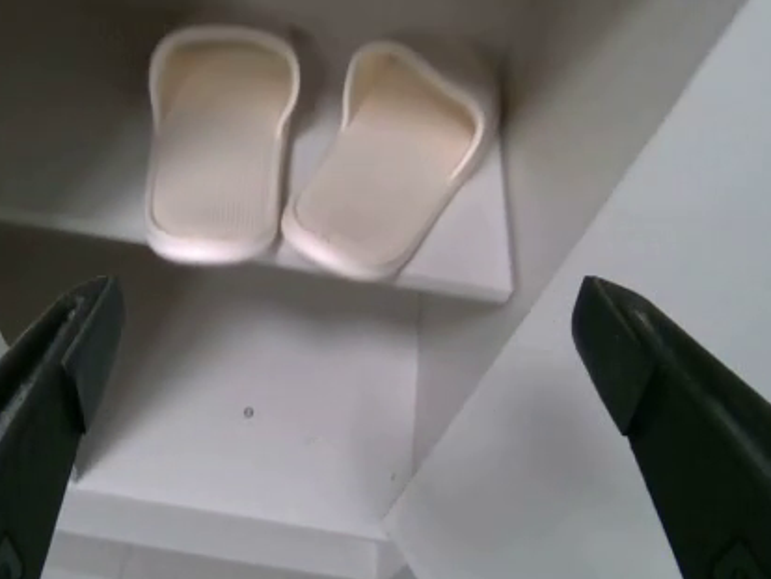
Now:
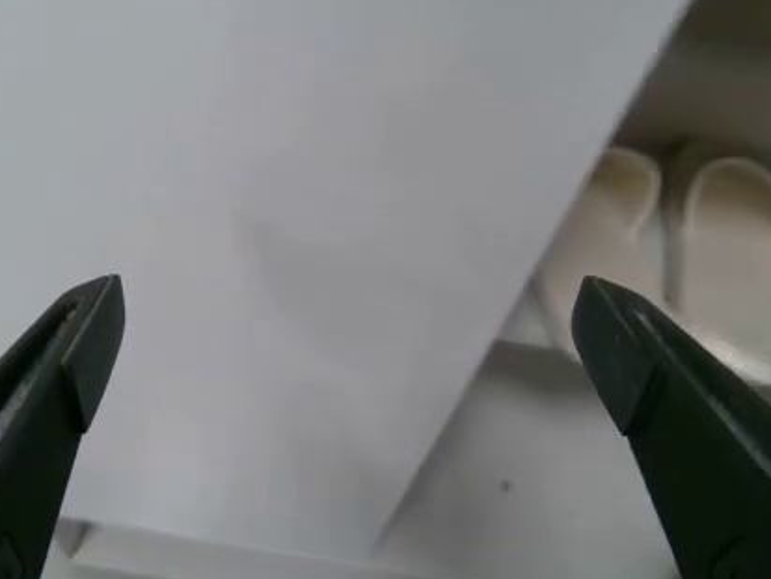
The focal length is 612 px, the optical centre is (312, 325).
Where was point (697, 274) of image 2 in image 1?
[333, 169]
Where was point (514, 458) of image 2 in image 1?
[252, 383]
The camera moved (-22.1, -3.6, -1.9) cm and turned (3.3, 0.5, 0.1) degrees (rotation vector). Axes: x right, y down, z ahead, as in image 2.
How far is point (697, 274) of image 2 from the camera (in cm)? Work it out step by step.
Match in image 1: (333, 169)
Lens distortion: small
Corrected for the turn = (333, 169) rotated by (-3.3, -0.5, -0.1) degrees = (327, 206)
Parallax in x = 327 - 697 = -370 px
Pixels from centre = 327 - 312 = 15 px
Depth = (focal length * move right - pixels from centre * move ahead) / parallax = (612 * (-22.1) - 15 * (-1.9)) / (-370) = (-13525.2 - (-28.5)) / (-370) = -13496.7 / (-370) = 36.5 cm
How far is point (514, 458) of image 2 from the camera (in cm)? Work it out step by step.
Match in image 1: (252, 383)
Lens distortion: small
Corrected for the turn = (252, 383) rotated by (-3.3, -0.5, -0.1) degrees = (246, 419)
Parallax in x = 246 - 514 = -268 px
Pixels from centre = 246 - 312 = -66 px
Depth = (focal length * move right - pixels from centre * move ahead) / parallax = (612 * (-22.1) - (-66) * (-1.9)) / (-268) = (-13525.2 - 125.4) / (-268) = -13650.6 / (-268) = 50.9 cm
